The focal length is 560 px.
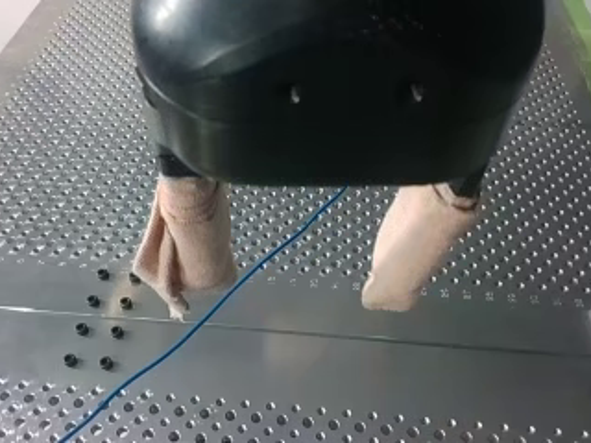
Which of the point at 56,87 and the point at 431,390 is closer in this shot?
the point at 431,390

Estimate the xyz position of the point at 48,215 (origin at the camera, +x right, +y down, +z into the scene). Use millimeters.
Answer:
(-253, -7, 569)

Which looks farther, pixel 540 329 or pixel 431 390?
pixel 540 329

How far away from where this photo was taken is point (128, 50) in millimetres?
791

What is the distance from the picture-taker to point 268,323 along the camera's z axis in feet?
1.60

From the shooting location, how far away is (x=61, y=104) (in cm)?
69.9

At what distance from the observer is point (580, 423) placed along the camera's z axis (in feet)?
1.43

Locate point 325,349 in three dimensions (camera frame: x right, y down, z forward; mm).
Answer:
(26, 109, 473)

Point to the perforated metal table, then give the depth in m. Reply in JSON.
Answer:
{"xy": [15, 167], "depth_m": 0.617}

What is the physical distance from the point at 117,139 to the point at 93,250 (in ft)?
0.56

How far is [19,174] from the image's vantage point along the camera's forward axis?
24.00 inches

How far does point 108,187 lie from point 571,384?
478 millimetres

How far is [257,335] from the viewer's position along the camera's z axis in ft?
1.58

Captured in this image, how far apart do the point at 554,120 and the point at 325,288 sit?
0.39 m

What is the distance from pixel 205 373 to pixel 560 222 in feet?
1.27

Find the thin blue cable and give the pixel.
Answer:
[185,338]

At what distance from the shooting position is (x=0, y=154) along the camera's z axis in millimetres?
631

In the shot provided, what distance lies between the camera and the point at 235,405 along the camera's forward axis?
1.428 feet

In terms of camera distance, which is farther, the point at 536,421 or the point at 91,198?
the point at 91,198
